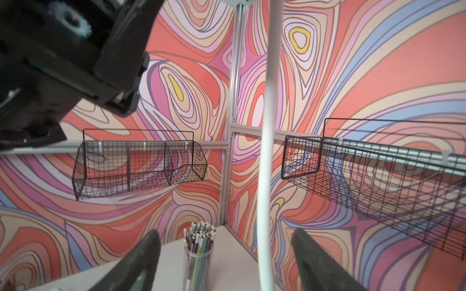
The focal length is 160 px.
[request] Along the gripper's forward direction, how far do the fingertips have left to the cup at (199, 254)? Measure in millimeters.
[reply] 199 millimeters
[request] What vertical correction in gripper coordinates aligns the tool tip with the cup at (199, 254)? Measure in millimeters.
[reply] Down 339 millimeters
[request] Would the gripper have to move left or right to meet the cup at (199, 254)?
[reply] Left
